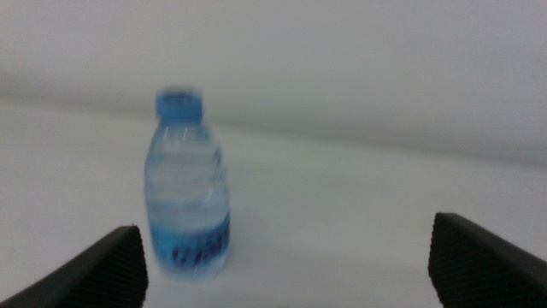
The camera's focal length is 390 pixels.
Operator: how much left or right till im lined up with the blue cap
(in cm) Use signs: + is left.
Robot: 7.0
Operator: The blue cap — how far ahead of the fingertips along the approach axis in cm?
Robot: 15.4
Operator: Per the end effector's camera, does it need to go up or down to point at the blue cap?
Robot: up
